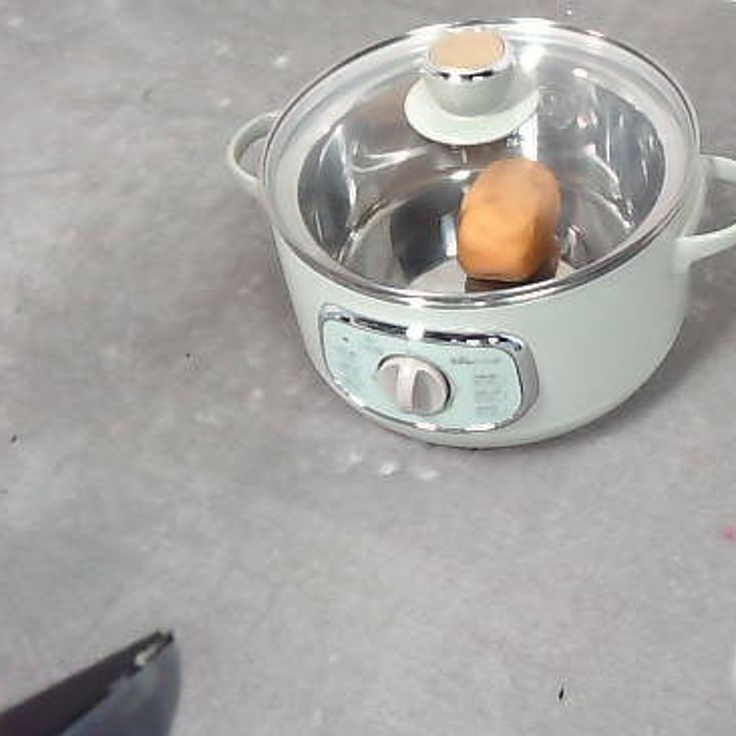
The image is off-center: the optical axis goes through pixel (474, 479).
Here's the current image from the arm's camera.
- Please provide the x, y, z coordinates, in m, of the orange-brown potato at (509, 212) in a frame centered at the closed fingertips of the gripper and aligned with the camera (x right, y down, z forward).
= (0.020, -0.179, 0.386)
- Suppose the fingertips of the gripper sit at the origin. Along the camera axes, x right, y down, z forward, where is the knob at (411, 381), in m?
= (-0.032, -0.076, 0.329)
